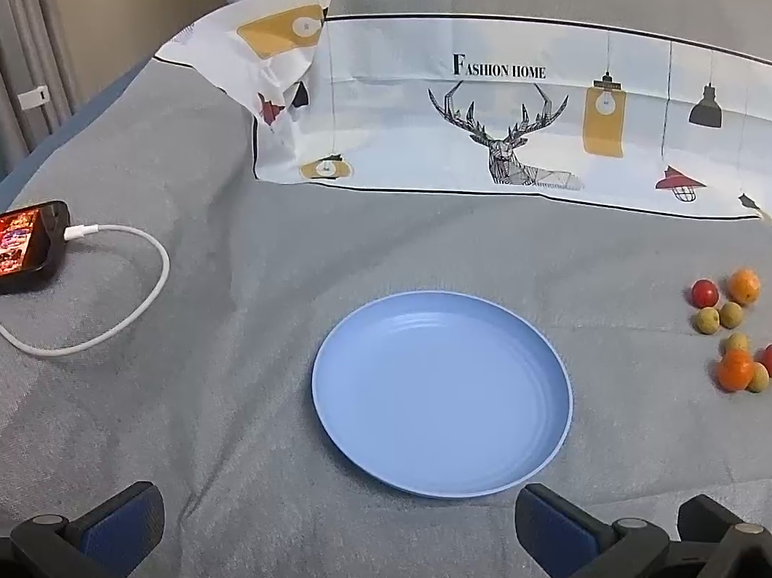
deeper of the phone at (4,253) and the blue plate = the blue plate
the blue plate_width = 197 mm
